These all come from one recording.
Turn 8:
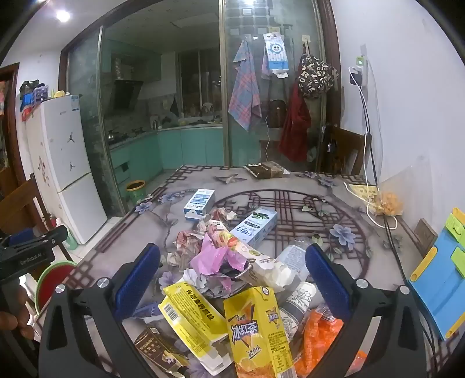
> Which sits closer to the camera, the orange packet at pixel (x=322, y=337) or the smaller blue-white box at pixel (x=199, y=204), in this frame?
The orange packet.
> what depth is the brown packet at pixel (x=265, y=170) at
666 mm.
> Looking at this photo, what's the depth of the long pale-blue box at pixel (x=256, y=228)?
359 mm.
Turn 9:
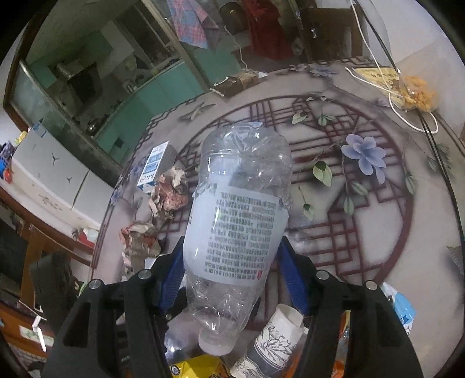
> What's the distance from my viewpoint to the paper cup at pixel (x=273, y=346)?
91 mm.
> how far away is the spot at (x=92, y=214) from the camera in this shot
1351 mm.
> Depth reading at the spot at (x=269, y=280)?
176 mm.
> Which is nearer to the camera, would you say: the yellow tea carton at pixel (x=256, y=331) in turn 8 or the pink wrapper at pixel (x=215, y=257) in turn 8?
The yellow tea carton.
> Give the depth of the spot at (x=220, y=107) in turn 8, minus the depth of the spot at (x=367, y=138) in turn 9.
2666 mm.
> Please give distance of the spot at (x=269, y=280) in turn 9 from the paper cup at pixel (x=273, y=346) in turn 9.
87 mm.
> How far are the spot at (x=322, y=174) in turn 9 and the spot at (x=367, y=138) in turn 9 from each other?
110 mm.
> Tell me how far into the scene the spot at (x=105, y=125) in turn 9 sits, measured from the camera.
1616 mm.
